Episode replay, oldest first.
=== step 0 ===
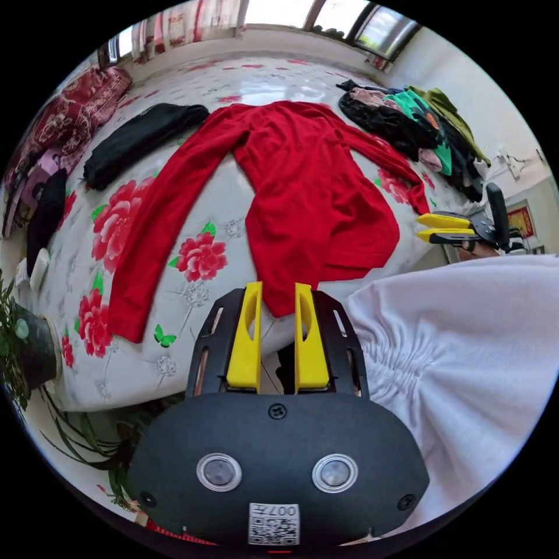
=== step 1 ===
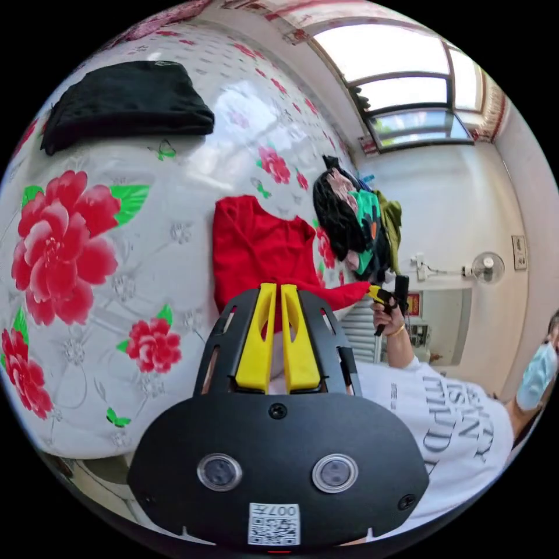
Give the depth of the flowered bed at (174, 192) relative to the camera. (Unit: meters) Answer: 0.205 meters.
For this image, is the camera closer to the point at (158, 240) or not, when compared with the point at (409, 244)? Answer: Yes.
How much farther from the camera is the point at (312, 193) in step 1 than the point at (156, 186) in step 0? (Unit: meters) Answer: 0.383 meters.
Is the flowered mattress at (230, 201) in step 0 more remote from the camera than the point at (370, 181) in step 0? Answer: No.
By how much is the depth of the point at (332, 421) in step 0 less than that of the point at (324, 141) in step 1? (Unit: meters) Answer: 0.846 meters.
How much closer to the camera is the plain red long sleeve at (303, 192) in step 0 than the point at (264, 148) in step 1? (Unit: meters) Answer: 0.124 meters.
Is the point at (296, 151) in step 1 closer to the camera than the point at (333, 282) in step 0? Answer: No.
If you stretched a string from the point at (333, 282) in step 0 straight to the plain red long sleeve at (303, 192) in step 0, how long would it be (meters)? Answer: 0.166 meters.
